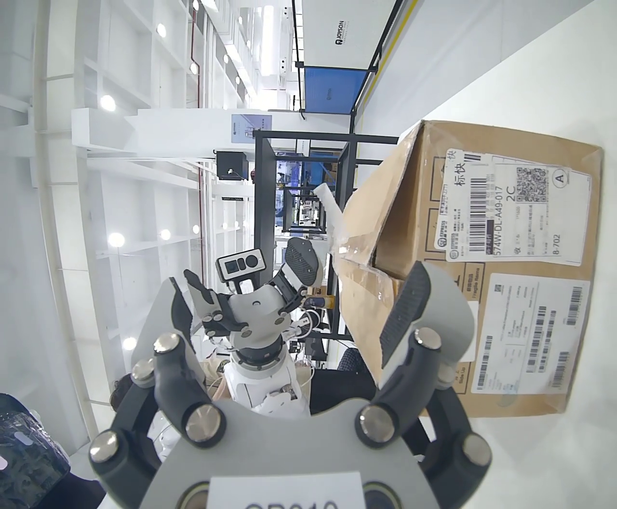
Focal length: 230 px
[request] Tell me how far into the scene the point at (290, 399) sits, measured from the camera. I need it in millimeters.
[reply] approx. 340 mm
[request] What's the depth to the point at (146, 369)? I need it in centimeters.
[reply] approx. 7.2 cm
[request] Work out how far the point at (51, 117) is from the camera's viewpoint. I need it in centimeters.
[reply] approx. 264.7 cm
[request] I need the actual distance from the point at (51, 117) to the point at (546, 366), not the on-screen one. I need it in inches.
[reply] approx. 178.7 in
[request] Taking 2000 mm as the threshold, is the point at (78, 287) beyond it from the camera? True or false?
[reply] true
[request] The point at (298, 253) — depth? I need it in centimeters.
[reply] approx. 24.7 cm
